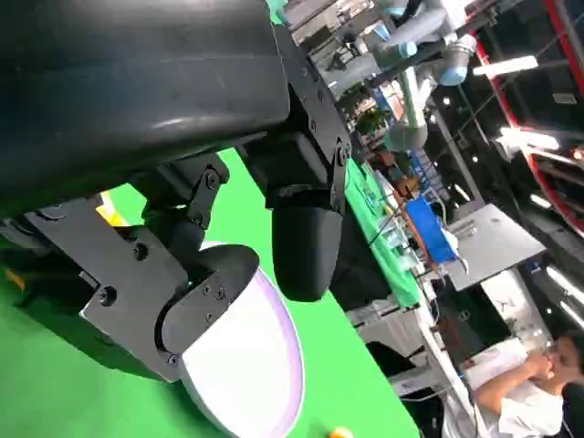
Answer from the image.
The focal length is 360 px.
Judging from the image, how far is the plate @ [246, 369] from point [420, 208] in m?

Approximately 1.01 meters.

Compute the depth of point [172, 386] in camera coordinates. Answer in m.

Approximately 0.27 meters.

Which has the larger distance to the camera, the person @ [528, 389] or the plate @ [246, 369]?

The person.

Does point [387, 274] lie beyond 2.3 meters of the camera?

No.

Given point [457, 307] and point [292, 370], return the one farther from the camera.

Point [457, 307].

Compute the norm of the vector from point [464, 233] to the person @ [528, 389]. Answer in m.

Approximately 0.67 meters.

